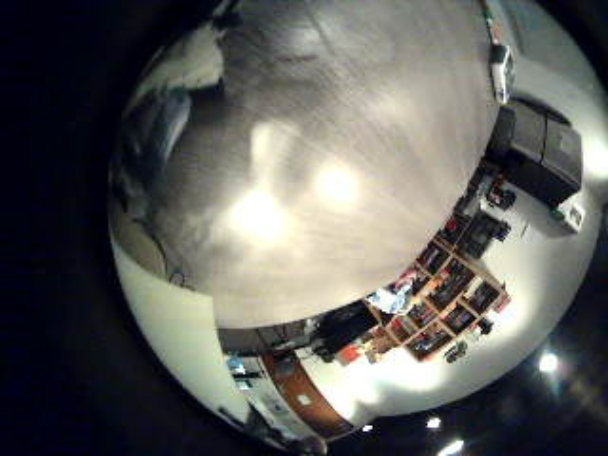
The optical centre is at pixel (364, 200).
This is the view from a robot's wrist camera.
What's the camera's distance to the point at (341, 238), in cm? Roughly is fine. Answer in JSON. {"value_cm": 16}
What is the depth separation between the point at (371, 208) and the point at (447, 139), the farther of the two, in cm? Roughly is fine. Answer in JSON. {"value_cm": 3}
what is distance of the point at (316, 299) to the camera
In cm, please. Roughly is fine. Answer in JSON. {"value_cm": 20}
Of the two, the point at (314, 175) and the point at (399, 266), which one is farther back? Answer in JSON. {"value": "point at (399, 266)"}
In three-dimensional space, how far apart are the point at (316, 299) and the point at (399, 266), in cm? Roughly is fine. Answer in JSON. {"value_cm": 25}
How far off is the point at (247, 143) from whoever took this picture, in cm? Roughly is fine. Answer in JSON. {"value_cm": 7}
